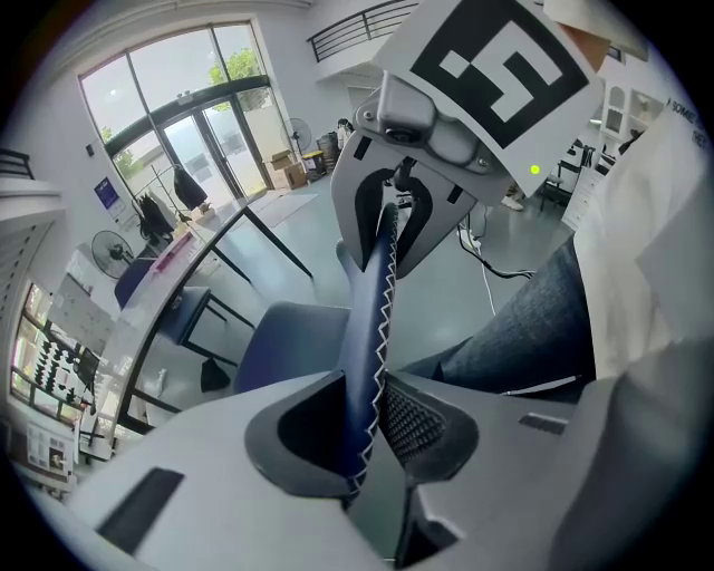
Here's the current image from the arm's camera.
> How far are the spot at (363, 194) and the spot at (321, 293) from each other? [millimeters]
approx. 1221 mm
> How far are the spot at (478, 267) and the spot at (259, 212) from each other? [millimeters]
approx. 3565 mm
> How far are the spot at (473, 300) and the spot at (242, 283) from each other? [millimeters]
approx. 2082 mm
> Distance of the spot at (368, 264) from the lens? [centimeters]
approx. 14.0 cm
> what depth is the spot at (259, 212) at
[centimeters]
approx. 284.2 cm
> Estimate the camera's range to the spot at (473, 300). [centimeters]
approx. 102.7 cm
